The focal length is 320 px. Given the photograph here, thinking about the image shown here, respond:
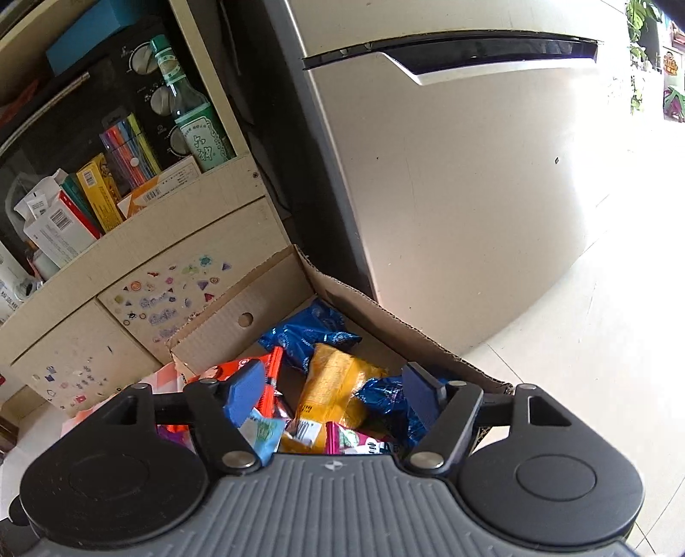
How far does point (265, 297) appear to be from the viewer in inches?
14.64

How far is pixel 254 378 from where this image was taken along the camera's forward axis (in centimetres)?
11.5

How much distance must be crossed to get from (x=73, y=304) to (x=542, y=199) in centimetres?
69.9

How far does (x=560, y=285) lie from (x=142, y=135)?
0.886m

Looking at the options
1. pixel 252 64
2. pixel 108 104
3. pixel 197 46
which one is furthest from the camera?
pixel 252 64

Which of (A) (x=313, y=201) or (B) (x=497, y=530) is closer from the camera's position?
(B) (x=497, y=530)

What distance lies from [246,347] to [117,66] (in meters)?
0.406

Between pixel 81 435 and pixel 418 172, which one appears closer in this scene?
pixel 81 435

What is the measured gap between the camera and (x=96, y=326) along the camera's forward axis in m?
0.352

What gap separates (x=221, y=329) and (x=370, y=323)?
16.9 centimetres

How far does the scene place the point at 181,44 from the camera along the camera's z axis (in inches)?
10.08

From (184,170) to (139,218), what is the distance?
7.9 centimetres

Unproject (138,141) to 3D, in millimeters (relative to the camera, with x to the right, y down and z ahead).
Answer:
(-252, -194, 319)

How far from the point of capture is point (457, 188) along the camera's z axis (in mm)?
331

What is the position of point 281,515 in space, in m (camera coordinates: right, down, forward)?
(-0.009, 0.036, 0.042)

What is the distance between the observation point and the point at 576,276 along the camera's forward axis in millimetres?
647

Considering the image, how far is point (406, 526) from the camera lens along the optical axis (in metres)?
0.040

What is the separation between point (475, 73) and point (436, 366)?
298 millimetres

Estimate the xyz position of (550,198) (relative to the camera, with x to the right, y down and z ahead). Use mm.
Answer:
(352, -153, 415)

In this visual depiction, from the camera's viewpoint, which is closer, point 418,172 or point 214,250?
point 418,172

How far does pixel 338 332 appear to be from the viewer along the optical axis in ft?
1.032

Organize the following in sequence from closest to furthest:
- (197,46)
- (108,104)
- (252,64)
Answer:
(197,46) → (108,104) → (252,64)

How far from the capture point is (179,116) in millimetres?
307
